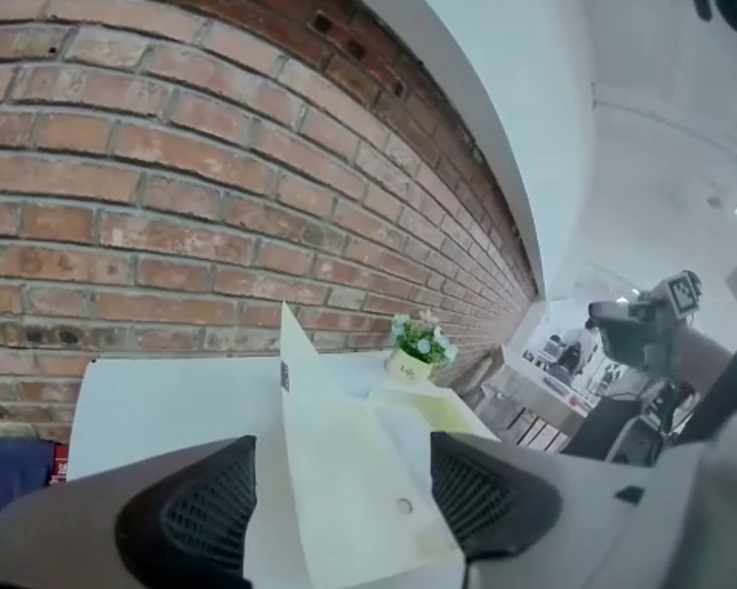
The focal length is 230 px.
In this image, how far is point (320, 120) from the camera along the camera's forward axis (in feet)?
1.146

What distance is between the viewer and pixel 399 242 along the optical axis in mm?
603

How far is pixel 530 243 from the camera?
114.1 cm

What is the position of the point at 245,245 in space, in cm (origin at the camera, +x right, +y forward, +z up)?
(-20.1, 35.3, 8.7)

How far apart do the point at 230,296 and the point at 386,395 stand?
414mm

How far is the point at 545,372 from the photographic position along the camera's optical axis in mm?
1793

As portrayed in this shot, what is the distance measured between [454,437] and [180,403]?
0.377 m

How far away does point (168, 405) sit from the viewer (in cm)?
24.0

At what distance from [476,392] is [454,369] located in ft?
3.660

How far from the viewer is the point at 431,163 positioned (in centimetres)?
56.1

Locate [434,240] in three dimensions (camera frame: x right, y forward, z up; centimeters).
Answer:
(20.1, 70.5, 16.5)

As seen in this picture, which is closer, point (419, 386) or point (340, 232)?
point (340, 232)

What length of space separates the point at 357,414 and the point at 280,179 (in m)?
0.447

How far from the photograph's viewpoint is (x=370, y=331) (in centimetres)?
68.0

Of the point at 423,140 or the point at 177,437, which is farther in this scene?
the point at 423,140

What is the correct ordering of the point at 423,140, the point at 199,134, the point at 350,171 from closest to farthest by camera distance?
1. the point at 199,134
2. the point at 350,171
3. the point at 423,140

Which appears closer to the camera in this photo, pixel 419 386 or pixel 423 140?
pixel 423 140

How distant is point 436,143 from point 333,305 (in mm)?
480

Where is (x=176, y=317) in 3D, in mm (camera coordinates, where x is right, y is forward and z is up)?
(-318, 309, -30)

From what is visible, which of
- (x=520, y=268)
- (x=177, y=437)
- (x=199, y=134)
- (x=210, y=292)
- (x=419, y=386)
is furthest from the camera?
(x=520, y=268)

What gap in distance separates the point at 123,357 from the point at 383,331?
26.03 inches

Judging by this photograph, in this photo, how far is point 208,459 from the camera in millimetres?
49

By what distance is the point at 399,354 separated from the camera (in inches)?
24.69
